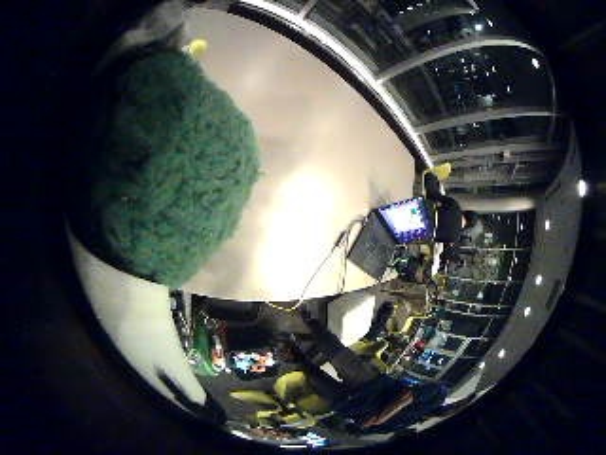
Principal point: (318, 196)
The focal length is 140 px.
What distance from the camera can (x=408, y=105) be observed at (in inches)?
82.44

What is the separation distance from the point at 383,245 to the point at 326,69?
2.952 ft

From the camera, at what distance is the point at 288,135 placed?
1.372 ft

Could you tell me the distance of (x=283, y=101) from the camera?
0.404 metres

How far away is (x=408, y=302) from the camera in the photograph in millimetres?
1095

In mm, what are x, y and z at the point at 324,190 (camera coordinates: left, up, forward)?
(-11, -1, 492)

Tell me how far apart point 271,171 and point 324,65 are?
21.40 inches

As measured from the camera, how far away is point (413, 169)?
103.6cm

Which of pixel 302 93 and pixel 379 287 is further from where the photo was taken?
pixel 379 287

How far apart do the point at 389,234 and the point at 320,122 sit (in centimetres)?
65.5

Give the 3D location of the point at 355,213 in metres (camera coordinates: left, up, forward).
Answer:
(-0.140, -0.096, 0.580)

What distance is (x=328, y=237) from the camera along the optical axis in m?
0.492

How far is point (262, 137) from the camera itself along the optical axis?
0.370 meters

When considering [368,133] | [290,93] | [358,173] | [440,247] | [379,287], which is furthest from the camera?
[379,287]

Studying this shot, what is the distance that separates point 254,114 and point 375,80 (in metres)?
1.903

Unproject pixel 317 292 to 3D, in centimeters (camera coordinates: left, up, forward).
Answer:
(1.6, -37.6, 45.0)

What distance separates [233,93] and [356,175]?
0.534m

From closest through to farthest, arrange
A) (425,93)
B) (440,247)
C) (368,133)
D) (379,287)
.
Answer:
(368,133)
(440,247)
(379,287)
(425,93)

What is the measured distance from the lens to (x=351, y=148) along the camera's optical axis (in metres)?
0.580

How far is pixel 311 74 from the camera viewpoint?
1.528 feet

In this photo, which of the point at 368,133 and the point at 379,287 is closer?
the point at 368,133

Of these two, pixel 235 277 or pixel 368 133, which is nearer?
pixel 235 277

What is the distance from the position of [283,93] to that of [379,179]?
582 mm
